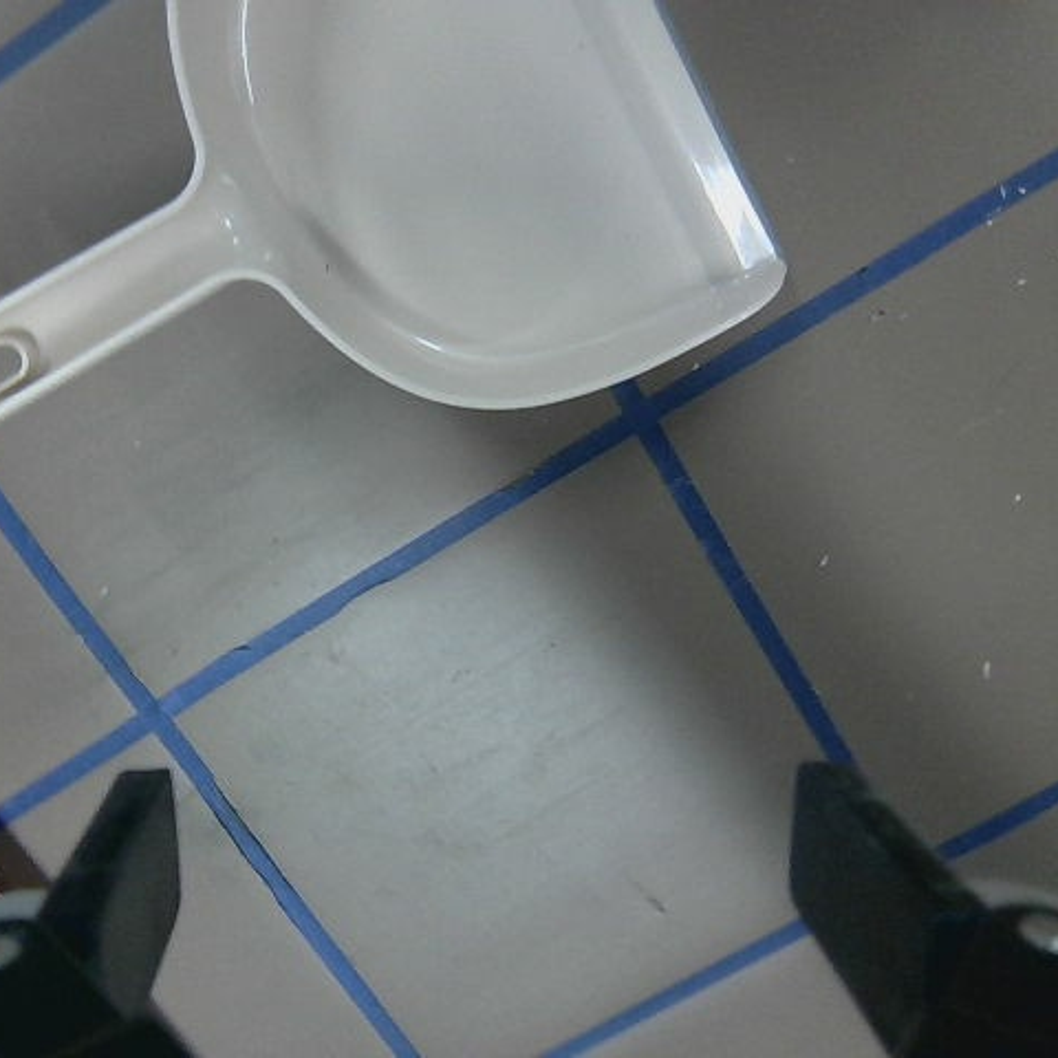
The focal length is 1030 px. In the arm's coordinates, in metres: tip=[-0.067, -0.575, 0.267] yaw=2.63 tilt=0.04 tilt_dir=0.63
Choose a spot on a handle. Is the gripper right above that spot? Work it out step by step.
Handle: pixel (3, 358)
Spot straight below the gripper: (464, 466)
Offset right in the picture ~ -0.148 m
Offset up in the picture ~ 0.051 m
Picture right, in the arm's axes = (cos(yaw), sin(yaw)) = (cos(2.63), sin(2.63)) = (-0.872, 0.490)
Picture up, in the arm's axes = (-sin(yaw), cos(yaw)) = (-0.490, -0.872)
Move = offset right * picture right + offset up * picture up = -0.148 * (-0.872, 0.490) + 0.051 * (-0.490, -0.872) = (0.104, -0.117) m
New position = tip + move = (-0.067, -0.575) + (0.104, -0.117) = (0.037, -0.692) m
Distance to move = sqrt(0.104**2 + (-0.117)**2) = 0.157 m
Lined up (within 0.02 m)? 0.157 >= 0.02, so no
